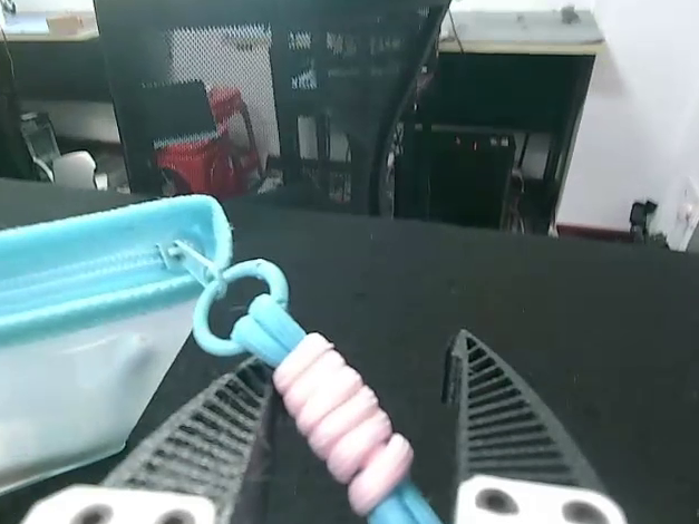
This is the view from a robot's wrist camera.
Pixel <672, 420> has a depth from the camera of 27cm.
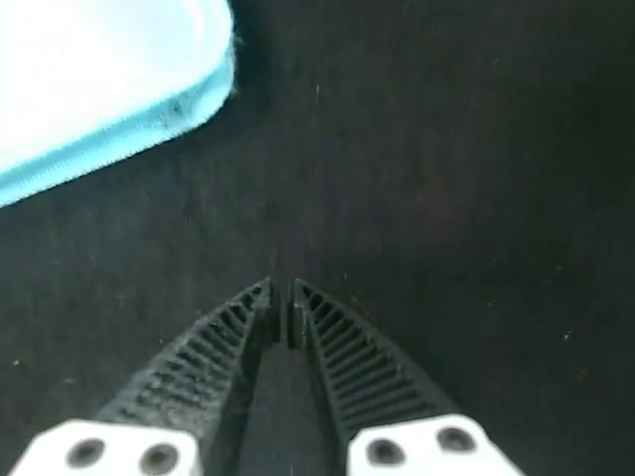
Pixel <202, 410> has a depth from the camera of 9cm.
